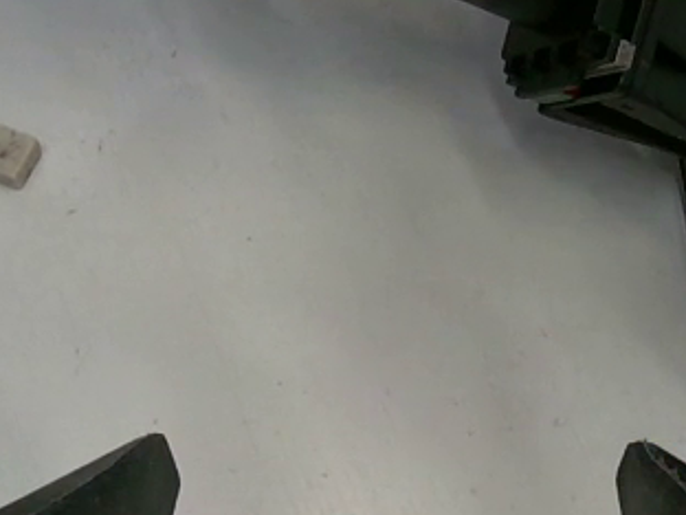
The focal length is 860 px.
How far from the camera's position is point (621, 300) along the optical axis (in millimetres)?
378

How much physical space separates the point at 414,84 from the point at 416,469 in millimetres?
184

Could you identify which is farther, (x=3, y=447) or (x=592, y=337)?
(x=592, y=337)

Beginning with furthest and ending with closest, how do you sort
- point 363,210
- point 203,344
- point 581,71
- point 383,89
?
point 383,89 → point 363,210 → point 203,344 → point 581,71

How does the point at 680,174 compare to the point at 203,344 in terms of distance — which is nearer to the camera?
the point at 203,344

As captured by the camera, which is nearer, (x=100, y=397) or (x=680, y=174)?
(x=100, y=397)

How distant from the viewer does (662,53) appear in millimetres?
320

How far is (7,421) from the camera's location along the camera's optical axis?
0.327m

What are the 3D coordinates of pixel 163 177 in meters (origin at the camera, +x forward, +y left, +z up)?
(0.380, 0.075, 0.033)

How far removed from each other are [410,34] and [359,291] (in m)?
0.139

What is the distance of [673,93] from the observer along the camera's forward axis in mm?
323

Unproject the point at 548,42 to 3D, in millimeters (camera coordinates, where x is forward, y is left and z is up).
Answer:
(335, -79, 81)

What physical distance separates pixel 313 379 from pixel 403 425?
4.1 cm

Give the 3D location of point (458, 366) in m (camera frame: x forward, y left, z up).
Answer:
(0.356, -0.048, -0.045)

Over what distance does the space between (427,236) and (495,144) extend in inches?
2.41

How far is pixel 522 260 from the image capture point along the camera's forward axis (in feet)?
1.252

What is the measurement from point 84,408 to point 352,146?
16.2cm

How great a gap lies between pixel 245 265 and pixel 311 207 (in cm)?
3.9

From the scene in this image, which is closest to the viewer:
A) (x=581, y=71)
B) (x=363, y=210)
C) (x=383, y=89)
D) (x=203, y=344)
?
(x=581, y=71)

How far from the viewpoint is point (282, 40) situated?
0.419 m

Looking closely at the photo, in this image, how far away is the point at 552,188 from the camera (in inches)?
15.76

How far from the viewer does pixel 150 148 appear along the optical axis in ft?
1.266

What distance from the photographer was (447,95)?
416 millimetres
